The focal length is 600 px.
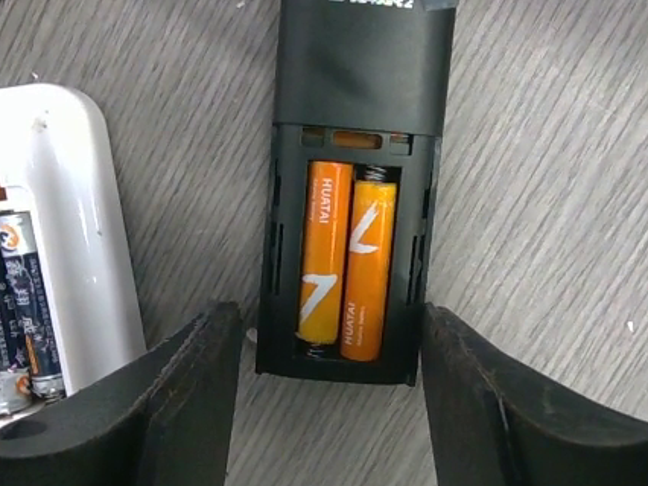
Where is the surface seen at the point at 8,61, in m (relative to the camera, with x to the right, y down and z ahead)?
(-0.077, -0.044, 0.147)

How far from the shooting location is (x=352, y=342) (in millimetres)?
140

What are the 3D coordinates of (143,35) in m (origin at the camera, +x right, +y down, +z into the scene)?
(-0.044, -0.050, 0.146)

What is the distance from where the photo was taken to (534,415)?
0.253 ft

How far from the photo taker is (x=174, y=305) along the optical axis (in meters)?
0.154

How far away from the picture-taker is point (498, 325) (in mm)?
152

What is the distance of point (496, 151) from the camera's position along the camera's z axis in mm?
147

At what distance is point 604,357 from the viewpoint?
153mm

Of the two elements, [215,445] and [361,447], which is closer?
[215,445]

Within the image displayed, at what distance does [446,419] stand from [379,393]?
44 millimetres

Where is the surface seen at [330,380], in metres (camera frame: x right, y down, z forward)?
(0.002, 0.032, 0.141)

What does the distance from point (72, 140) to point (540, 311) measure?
119mm

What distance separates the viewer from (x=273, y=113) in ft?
0.483

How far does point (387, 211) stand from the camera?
136 millimetres

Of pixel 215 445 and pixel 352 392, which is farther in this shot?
pixel 352 392

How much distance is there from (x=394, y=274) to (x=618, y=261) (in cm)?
6.0

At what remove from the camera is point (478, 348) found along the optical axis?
0.108 meters

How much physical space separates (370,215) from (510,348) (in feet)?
0.174

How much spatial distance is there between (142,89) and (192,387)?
0.267 feet
